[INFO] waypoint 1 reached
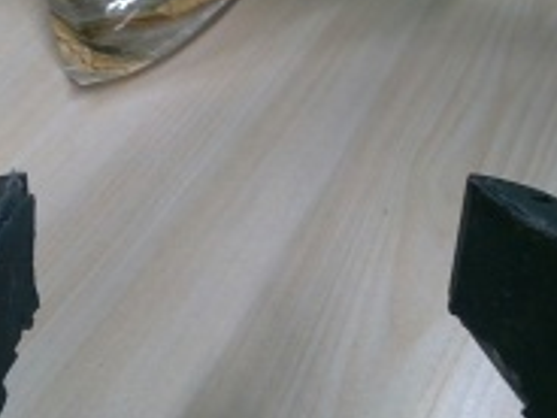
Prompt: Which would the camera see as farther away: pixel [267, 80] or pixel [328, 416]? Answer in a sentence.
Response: Pixel [267, 80] is more distant.

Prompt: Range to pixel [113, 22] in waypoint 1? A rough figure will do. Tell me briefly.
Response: Maybe 206 millimeters.

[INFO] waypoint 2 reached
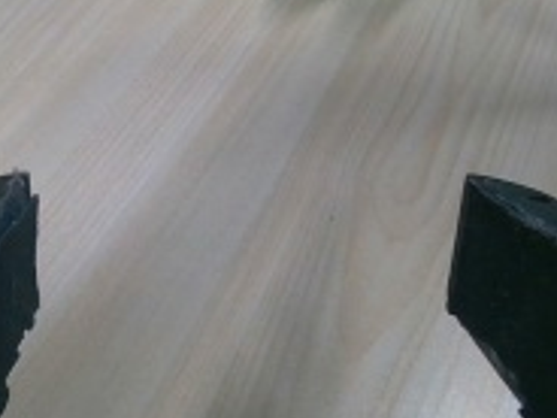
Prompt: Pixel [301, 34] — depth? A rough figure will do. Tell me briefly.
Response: 238 millimeters.

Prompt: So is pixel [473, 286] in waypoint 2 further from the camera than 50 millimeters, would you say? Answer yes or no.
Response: yes

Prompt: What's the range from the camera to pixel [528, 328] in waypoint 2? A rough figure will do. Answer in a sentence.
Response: It's about 90 millimeters away.

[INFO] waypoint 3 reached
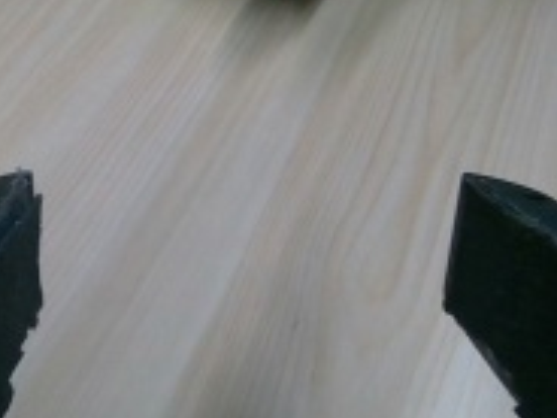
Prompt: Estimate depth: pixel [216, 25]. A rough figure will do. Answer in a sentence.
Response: Pixel [216, 25] sits about 225 millimeters away.

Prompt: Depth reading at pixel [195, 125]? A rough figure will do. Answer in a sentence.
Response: The depth is 196 millimeters.

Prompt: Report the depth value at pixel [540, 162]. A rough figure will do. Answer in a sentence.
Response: Pixel [540, 162] sits about 212 millimeters away.

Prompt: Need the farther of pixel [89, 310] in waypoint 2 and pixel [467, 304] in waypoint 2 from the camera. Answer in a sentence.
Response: That would be pixel [89, 310] in waypoint 2.

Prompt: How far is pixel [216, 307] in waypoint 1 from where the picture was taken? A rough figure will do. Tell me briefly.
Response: Roughly 172 millimeters from the viewpoint.

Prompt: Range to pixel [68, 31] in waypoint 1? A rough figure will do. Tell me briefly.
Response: Looks like 206 millimeters.

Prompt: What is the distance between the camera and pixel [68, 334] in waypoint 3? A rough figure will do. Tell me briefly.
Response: Maybe 152 millimeters.

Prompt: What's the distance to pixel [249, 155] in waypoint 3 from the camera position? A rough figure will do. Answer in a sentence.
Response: I'd say 193 millimeters.

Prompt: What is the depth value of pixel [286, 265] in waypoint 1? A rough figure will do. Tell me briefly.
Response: 183 millimeters or so.

